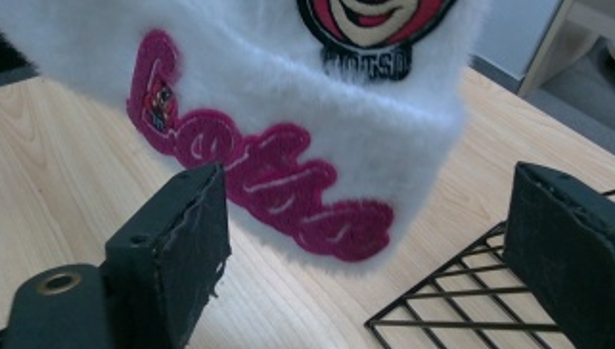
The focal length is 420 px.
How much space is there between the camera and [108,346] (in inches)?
2.09

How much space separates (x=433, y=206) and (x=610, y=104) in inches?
60.54

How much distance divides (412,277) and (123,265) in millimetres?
286

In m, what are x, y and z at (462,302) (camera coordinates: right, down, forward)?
(0.117, 0.095, 0.308)

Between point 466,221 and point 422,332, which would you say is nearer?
point 422,332

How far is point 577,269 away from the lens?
74 millimetres

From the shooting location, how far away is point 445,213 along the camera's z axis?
14.43 inches

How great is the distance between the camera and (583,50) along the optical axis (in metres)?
1.665

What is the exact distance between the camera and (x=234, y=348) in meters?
0.283

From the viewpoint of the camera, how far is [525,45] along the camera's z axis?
4.542 ft

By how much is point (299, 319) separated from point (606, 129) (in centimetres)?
153.7

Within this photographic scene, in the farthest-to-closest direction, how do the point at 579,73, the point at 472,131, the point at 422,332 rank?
the point at 579,73, the point at 472,131, the point at 422,332

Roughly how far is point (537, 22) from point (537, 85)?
0.286 metres

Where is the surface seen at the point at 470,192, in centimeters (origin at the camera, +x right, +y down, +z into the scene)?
(15.4, 1.7, 38.5)

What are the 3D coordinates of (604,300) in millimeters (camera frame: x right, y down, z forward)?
(50, 21, 68)

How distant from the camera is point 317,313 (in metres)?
0.300

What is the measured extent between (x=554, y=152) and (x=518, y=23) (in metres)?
1.168

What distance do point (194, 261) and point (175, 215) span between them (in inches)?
0.44

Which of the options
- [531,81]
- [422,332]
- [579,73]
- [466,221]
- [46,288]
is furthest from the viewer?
[579,73]

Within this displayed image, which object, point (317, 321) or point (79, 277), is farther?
point (317, 321)

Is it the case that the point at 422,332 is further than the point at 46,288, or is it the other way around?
the point at 422,332

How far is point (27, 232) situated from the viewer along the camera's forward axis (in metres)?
0.335

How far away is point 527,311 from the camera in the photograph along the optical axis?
305 millimetres
